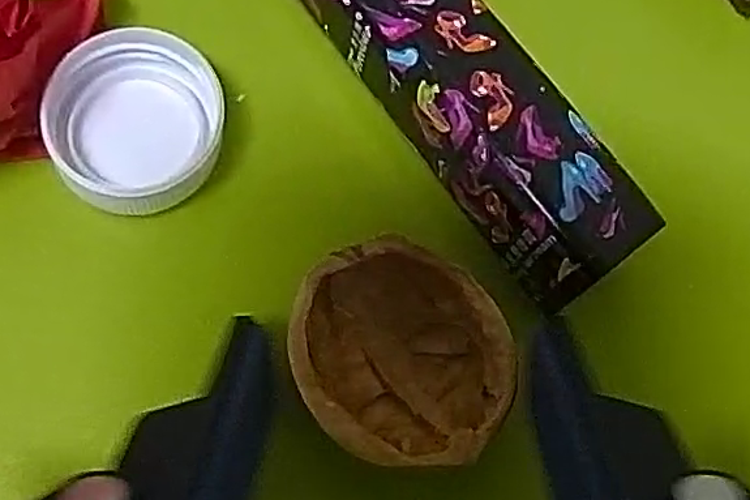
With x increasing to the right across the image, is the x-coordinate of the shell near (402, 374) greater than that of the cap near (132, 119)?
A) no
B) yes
B
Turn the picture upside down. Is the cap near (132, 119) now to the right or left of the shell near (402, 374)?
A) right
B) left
A
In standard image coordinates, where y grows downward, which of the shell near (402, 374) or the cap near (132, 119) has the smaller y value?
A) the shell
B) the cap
B
